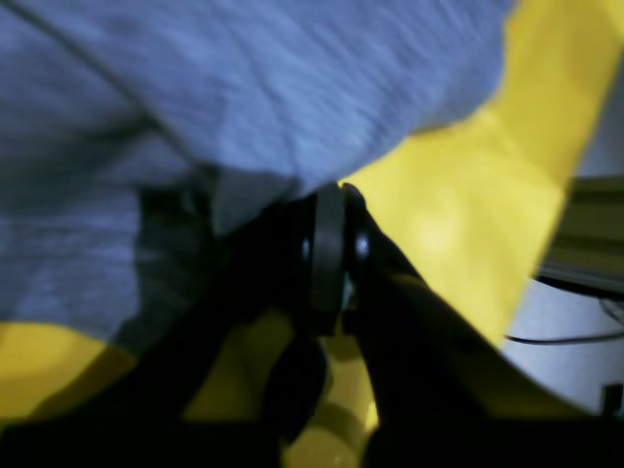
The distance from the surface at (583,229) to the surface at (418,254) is 155 mm.
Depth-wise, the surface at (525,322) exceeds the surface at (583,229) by 865 mm.
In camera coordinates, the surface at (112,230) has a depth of 103 mm.
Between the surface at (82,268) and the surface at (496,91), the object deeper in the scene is the surface at (496,91).
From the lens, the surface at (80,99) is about 93 mm away.
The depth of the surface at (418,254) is 145 mm.
